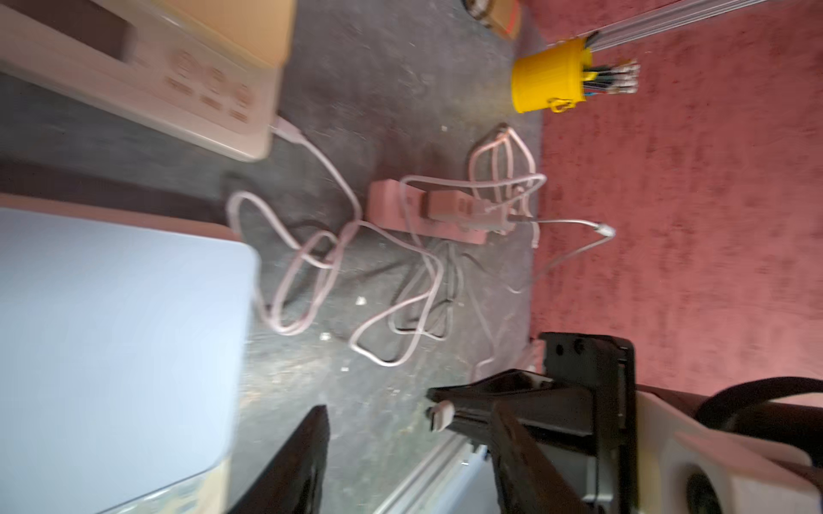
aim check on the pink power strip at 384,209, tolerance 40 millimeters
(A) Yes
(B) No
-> A
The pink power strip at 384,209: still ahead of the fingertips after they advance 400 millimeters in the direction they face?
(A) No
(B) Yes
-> A
